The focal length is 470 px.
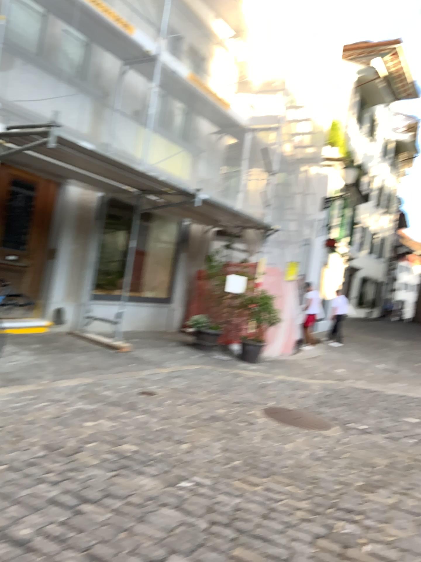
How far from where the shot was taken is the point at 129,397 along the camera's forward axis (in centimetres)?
456

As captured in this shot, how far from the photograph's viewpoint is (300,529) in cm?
255

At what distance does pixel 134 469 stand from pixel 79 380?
2.11m

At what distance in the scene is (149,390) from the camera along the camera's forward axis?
4.90 meters

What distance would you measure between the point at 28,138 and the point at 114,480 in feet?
10.4

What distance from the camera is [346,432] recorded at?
430cm

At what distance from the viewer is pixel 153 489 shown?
2.77 metres

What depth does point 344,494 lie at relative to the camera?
9.97ft

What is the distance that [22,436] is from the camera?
3.29 metres

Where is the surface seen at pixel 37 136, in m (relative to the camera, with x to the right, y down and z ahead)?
(-1.64, -1.32, 4.45)

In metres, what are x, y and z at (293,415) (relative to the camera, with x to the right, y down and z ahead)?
(0.84, 1.40, 4.70)

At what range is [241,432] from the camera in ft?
13.1

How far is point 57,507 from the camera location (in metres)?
2.44

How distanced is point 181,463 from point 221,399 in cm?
179

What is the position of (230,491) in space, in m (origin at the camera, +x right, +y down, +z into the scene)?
(0.13, 1.33, 2.87)
